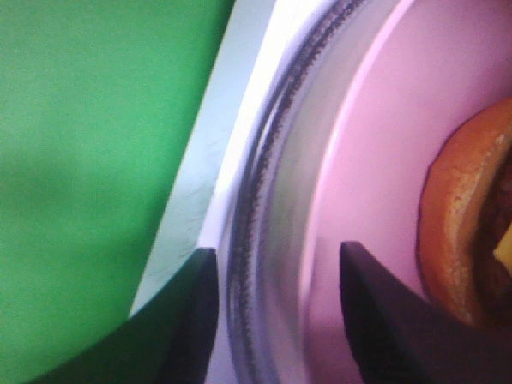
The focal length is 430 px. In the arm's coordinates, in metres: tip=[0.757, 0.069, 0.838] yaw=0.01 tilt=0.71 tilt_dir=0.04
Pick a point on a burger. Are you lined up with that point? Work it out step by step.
Burger: at (467, 231)
Spot straight below the gripper: (258, 262)
Offset right in the image ≈ 0.098 m
Offset up in the image ≈ -0.016 m (measured parallel to the ground, though from here the point appears above the landing spot)
Image right, in the arm's axes = (cos(yaw), sin(yaw)) = (cos(0.01), sin(0.01)) = (1.000, 0.010)
Image up, in the arm's axes = (-sin(yaw), cos(yaw)) = (-0.010, 1.000)
Move = offset right × image right + offset up × image up = 0.098 × (1.000, 0.010) + (-0.016) × (-0.010, 1.000) = (0.098, -0.015) m
New position = tip + move = (0.757, 0.069) + (0.098, -0.015) = (0.855, 0.054) m
Length of the move = √(0.098² + (-0.015)²) = 0.099 m
Lined up (within 0.02 m)? 0.099 ≥ 0.02, so no
